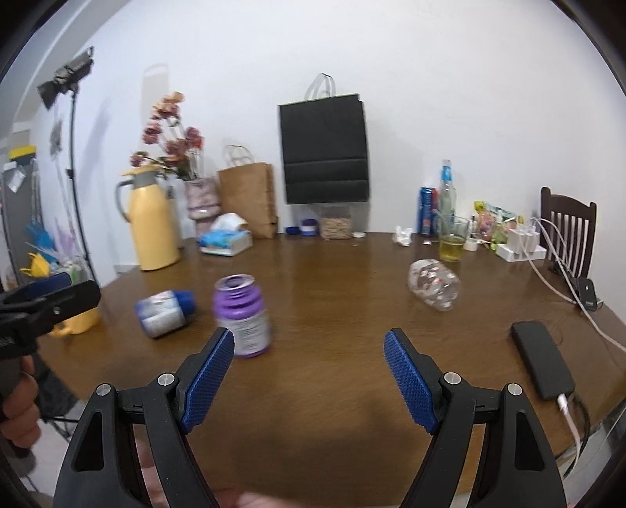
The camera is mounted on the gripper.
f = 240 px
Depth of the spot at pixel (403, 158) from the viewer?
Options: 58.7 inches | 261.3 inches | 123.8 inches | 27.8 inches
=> 27.8 inches
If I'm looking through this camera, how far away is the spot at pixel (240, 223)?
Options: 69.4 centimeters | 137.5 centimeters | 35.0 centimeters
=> 69.4 centimeters
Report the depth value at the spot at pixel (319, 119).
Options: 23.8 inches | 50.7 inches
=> 23.8 inches
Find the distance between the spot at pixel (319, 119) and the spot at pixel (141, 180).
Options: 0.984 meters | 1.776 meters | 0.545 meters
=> 0.545 meters
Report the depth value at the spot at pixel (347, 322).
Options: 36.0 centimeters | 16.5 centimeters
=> 36.0 centimeters
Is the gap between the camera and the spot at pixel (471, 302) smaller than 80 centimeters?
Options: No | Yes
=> Yes
